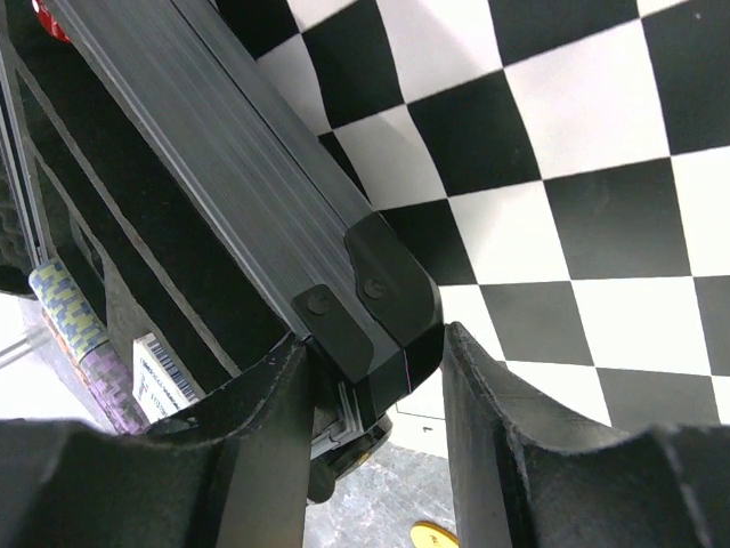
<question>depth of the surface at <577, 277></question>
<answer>Approximately 166 millimeters.</answer>
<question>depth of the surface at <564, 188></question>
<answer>Approximately 154 millimeters.</answer>
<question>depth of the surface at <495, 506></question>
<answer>Approximately 68 millimeters.</answer>
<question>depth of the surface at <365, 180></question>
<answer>Approximately 203 millimeters.</answer>
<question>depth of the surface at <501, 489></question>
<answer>Approximately 65 millimeters.</answer>
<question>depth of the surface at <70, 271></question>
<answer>Approximately 319 millimeters.</answer>
